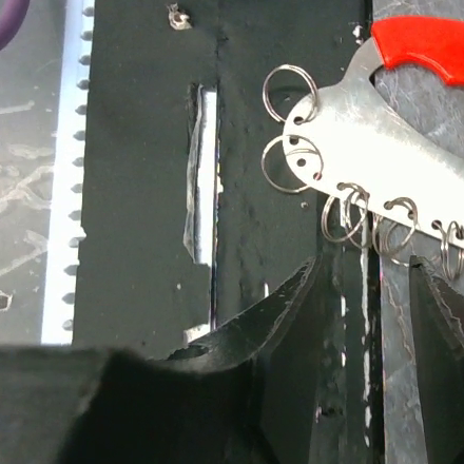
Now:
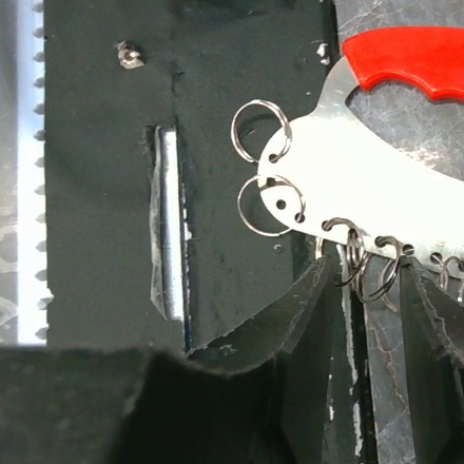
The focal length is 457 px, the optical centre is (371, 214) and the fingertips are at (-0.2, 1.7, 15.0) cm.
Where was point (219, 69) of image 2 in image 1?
[262, 39]
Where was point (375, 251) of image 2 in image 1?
[384, 214]
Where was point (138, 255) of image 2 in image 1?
[173, 202]
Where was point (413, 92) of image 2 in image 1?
[435, 76]
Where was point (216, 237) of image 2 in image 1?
[246, 192]
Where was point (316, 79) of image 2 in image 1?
[349, 57]
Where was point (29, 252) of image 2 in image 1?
[63, 192]
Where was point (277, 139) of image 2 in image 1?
[304, 104]
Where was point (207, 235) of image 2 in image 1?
[237, 189]
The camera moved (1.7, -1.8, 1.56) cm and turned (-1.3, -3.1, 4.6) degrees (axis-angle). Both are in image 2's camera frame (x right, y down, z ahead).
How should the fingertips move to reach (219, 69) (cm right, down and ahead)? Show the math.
Match in image 1: (262, 39)
Lens distortion: small
Without the rotation = (262, 39) rotated by (1.3, 3.1, -4.6) degrees = (273, 38)
Parallax in x = 273 - 219 = 54 px
Pixels from centre = 273 - 371 = -98 px
Depth = (focal length · move right - pixels from centre · move ahead) / parallax = (457 · 1.7 - (-98) · 1.56) / 54 = (776.9 - (-152.88)) / 54 = 929.78 / 54 = 17.2 cm
Right of the camera = (x - centre x) · depth / focal length = (219 - 371) · 17.2 / 457 = -5.7 cm
Down from the camera = (y - centre y) · depth / focal length = (69 - 214) · 17.2 / 457 = -5.5 cm
From the fingertips = (right, down, depth) - fingertips = (-5.7, -5.5, 17.2) - (-0.2, 1.7, 15.0) = (-5.5, -7.2, 2.2) cm
Would closing now pinch that exact spot? no
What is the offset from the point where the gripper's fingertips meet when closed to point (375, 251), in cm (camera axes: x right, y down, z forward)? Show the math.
Match in image 1: (384, 214)
Lens distortion: small
Without the rotation = (384, 214) rotated by (1.3, 3.1, -4.6) degrees = (408, 202)
Parallax in y = 202 - 251 = -49 px
Pixels from centre = 202 - 214 = -12 px
Depth = (focal length · move down - pixels from centre · move ahead) / parallax = (457 · (-1.8) - (-12) · 1.56) / (-49) = (-822.6 - (-18.72)) / (-49) = -803.88 / (-49) = 16.4 cm
Right of the camera = (x - centre x) · depth / focal length = (375 - 371) · 16.4 / 457 = 0.1 cm
Down from the camera = (y - centre y) · depth / focal length = (251 - 214) · 16.4 / 457 = 1.3 cm
From the fingertips = (right, down, depth) - fingertips = (0.1, 1.3, 16.4) - (-0.2, 1.7, 15.0) = (0.3, -0.4, 1.4) cm
Would closing now pinch that exact spot? maybe
